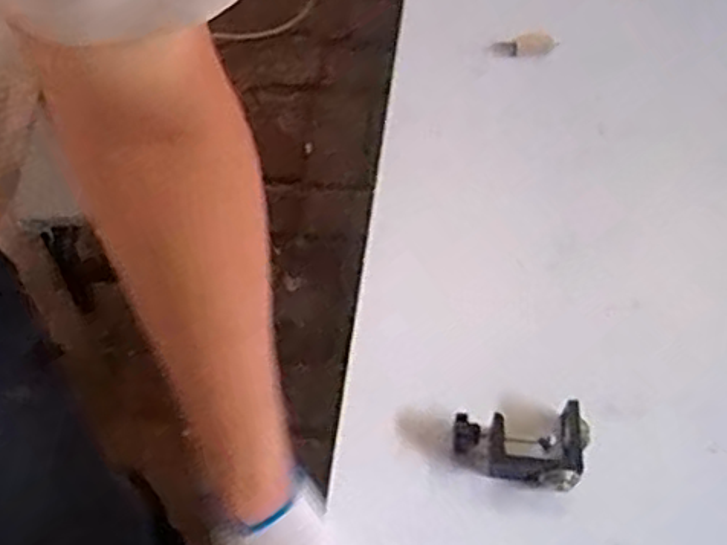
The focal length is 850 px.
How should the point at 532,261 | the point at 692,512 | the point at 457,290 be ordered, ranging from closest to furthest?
the point at 692,512
the point at 532,261
the point at 457,290

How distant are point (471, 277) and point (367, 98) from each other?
65.7 centimetres

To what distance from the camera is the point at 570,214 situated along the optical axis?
1.153 metres

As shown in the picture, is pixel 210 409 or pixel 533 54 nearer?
pixel 210 409

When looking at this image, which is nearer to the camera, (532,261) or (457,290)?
(532,261)

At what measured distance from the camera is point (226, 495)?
0.523m

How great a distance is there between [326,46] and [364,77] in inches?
5.58

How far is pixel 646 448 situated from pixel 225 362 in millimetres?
684

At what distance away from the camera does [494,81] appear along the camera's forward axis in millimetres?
1234

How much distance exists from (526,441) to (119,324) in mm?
681

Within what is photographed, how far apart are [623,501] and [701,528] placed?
9.0cm

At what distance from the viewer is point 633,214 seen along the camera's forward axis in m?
1.067

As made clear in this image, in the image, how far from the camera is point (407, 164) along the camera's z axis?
4.402ft

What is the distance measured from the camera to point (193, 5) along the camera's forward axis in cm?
30.7

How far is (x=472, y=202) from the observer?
4.113 ft

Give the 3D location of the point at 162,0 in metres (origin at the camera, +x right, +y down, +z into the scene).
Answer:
(-0.073, -0.098, 0.301)

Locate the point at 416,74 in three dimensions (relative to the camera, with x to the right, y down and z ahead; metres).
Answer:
(0.083, -0.313, 1.328)

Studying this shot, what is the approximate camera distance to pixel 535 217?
1213mm

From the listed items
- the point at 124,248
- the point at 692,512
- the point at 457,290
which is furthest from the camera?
the point at 457,290

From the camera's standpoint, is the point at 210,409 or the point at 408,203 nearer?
the point at 210,409

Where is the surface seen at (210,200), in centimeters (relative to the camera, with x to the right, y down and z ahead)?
(-8.6, -4.0, 46.9)

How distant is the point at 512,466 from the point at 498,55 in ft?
2.074

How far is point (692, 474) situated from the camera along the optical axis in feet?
3.231
